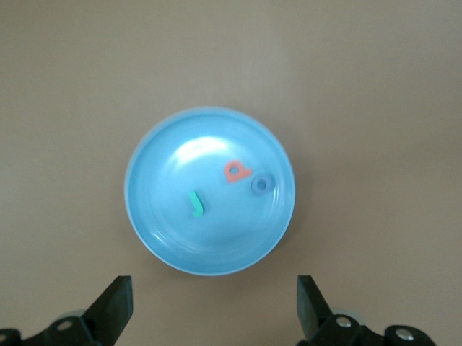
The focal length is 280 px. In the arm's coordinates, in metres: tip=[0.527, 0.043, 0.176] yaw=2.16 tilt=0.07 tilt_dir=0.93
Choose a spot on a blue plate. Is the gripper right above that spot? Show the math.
Blue plate: at (211, 183)
Spot straight below the gripper: (221, 203)
Offset right in the picture ≈ -0.013 m
Offset up in the picture ≈ 0.026 m
Picture right, in the arm's axes = (cos(yaw), sin(yaw)) = (cos(2.16), sin(2.16)) = (-0.556, 0.831)
Picture up, in the arm's axes = (-sin(yaw), cos(yaw)) = (-0.831, -0.556)
Move = offset right × picture right + offset up × picture up = -0.013 × (-0.556, 0.831) + 0.026 × (-0.831, -0.556) = (-0.014, -0.025) m
Target = tip + move = (0.527, 0.043) + (-0.014, -0.025) = (0.513, 0.018) m
Distance to move = √((-0.014)² + (-0.025)²) = 0.029 m
Lined up (within 0.02 m)? 0.029 ≥ 0.02, so no
